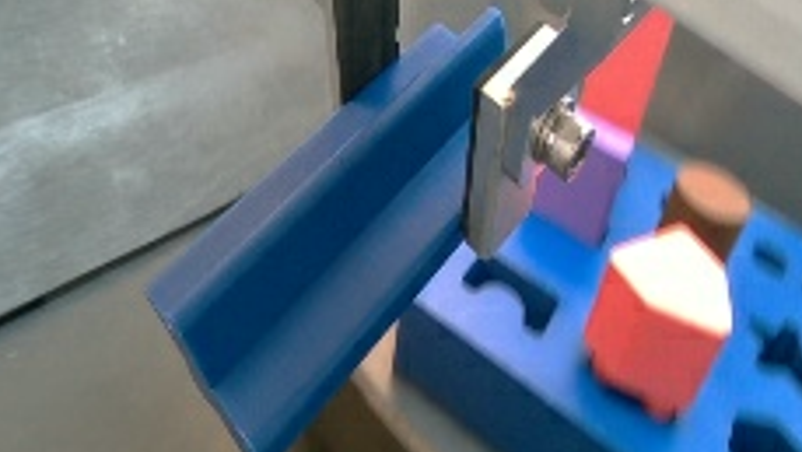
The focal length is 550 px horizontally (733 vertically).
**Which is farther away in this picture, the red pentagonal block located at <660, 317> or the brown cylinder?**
The brown cylinder

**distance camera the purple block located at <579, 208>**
0.339m

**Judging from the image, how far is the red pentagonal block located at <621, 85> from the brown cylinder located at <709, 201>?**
0.094m

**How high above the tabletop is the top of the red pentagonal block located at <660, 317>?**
0.099m

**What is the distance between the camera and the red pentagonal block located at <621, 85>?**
0.361m

